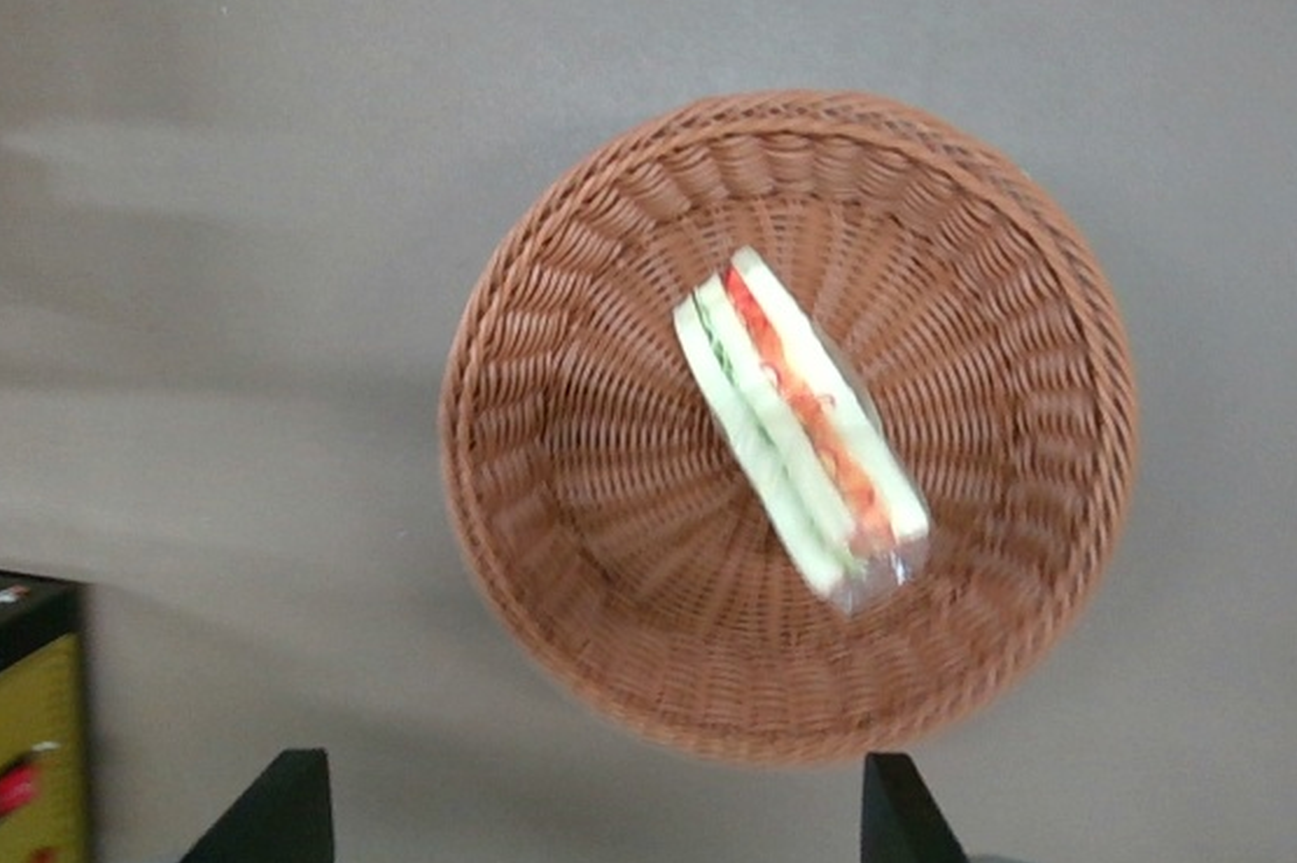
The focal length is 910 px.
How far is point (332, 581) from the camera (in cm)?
47.1
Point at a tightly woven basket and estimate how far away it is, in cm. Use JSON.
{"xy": [610, 521], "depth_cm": 44.1}
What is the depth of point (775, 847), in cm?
49.4
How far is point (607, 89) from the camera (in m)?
0.40
